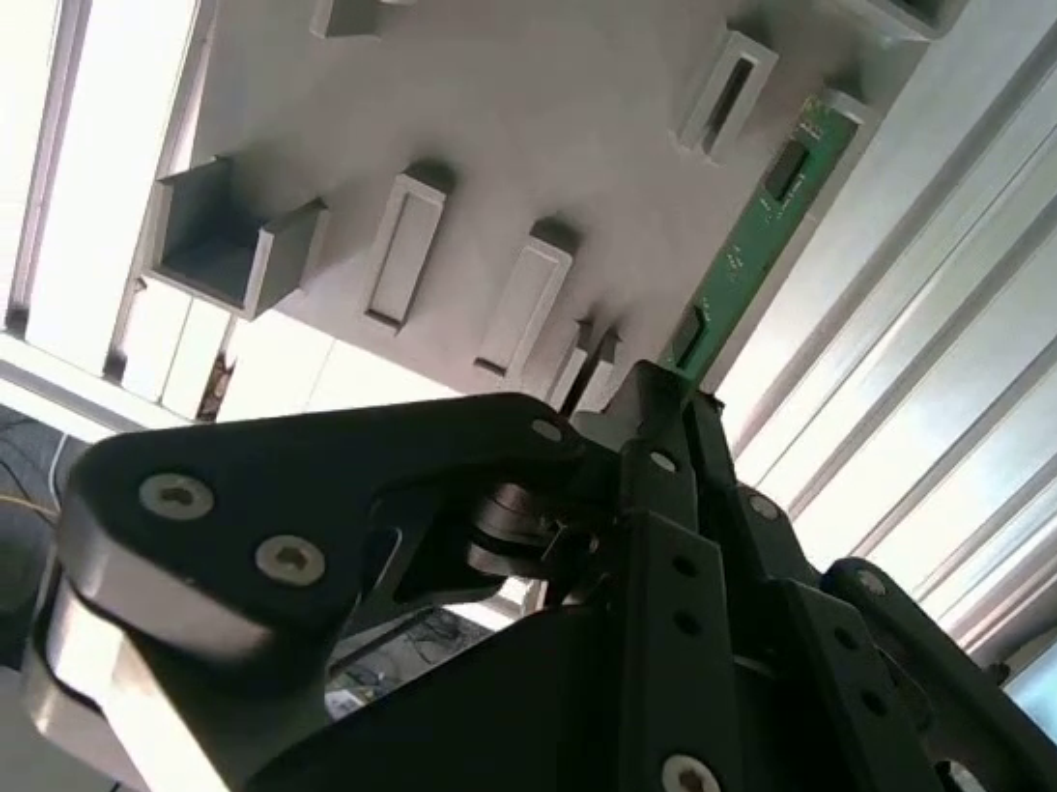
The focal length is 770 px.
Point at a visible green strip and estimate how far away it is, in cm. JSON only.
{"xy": [808, 155], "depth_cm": 15.9}
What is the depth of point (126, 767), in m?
0.082
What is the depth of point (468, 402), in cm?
11.2
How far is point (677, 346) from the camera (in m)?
0.172
